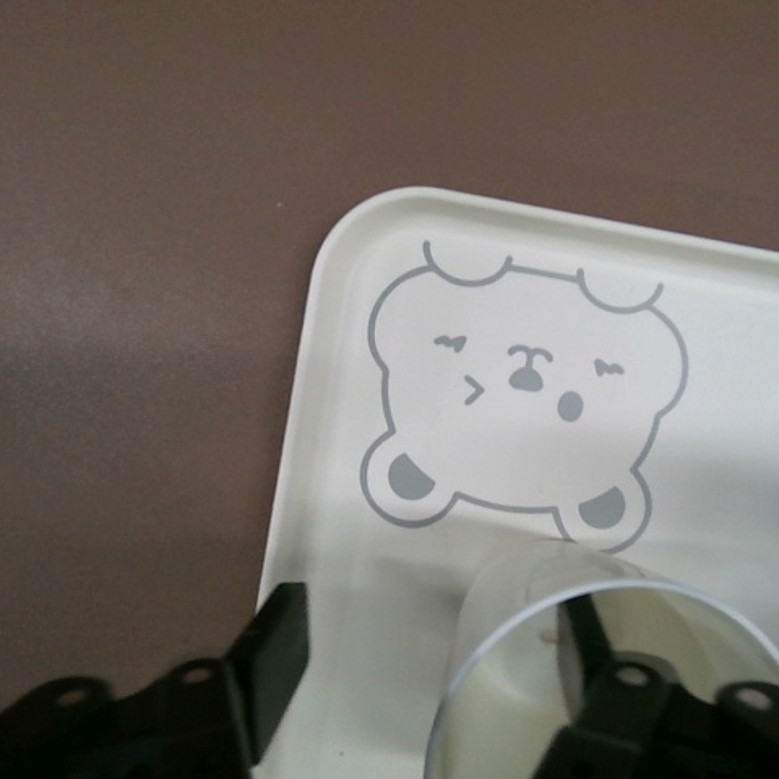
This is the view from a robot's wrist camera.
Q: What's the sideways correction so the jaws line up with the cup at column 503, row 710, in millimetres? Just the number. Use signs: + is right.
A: +20
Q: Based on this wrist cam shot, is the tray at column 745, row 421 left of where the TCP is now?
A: no
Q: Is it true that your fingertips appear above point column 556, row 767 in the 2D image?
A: yes
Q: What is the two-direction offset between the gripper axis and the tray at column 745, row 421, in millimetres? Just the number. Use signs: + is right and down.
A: +100, -50
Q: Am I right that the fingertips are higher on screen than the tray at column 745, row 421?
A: no
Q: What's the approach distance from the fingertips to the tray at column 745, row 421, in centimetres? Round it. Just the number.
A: 5
